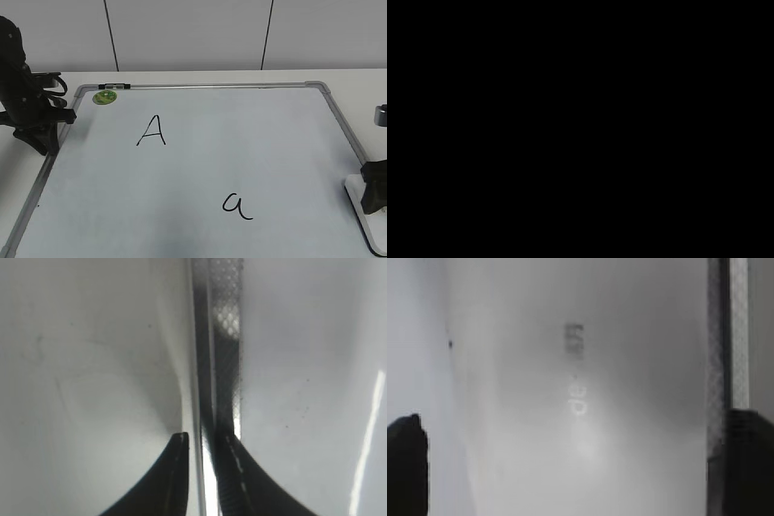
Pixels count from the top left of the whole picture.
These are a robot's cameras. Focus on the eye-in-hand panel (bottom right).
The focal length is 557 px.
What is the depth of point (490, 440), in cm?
14.0
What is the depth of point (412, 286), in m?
0.164
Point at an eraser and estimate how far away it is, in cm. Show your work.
Location: (570, 308)
Edges: (449, 327), (706, 325)
Apparent size = √((706 - 449)² + (327 - 325)²) = 257 px
True size ≈ 6.0 cm
Distance = focal length × true size / apparent size = 557 × 6.0 / 257 = 13.0 cm
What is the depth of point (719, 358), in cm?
16.0
